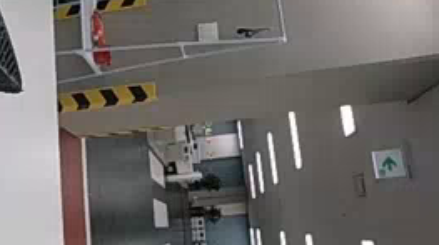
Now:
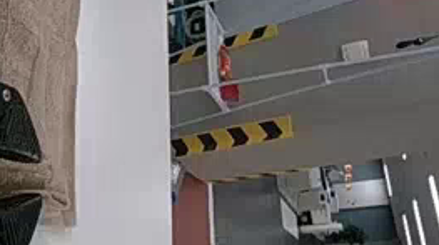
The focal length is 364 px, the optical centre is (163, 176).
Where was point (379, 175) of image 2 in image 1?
[233, 130]
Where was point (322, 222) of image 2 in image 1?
[186, 172]
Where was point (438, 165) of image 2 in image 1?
[273, 124]
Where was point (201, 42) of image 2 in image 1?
[75, 1]
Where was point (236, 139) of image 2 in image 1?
[107, 99]
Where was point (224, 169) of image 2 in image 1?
[96, 126]
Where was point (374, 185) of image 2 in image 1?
[229, 139]
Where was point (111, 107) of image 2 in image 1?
[22, 111]
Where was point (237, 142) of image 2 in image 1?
[108, 102]
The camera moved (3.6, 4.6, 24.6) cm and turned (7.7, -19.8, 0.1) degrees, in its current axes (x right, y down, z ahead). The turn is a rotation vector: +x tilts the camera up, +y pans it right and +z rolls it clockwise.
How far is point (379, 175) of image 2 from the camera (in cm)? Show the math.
In image 1: (233, 130)
Lens distortion: small
Without the rotation = (233, 130) rotated by (-7.7, 19.8, -0.1) degrees = (378, 176)
Parallax in x = 378 - 379 = -1 px, too small to triangulate
Depth ≈ 1205.6 cm
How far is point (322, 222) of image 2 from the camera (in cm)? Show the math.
In image 1: (186, 172)
Lens distortion: small
Without the rotation = (186, 172) rotated by (-7.7, 19.8, -0.1) degrees = (322, 223)
Parallax in y = 223 - 222 = 1 px, too small to triangulate
Depth ≈ 829.6 cm
